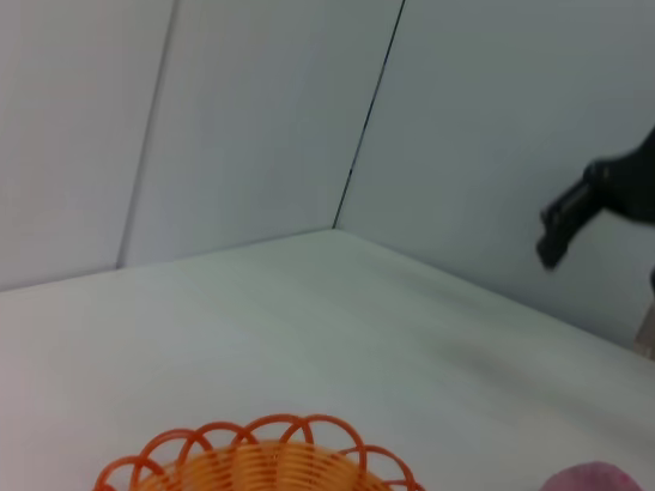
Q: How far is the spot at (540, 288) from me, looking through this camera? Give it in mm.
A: 806 millimetres.
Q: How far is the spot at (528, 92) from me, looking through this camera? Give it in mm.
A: 783 millimetres.
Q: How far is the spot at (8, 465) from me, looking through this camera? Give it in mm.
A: 349 millimetres.
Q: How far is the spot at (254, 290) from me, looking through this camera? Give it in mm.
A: 639 millimetres.
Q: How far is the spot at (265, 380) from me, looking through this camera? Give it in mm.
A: 490 millimetres.
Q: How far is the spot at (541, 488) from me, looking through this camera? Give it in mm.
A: 420 millimetres.
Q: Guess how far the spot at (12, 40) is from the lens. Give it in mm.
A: 433 millimetres.
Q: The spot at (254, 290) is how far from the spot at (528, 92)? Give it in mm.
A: 373 millimetres.
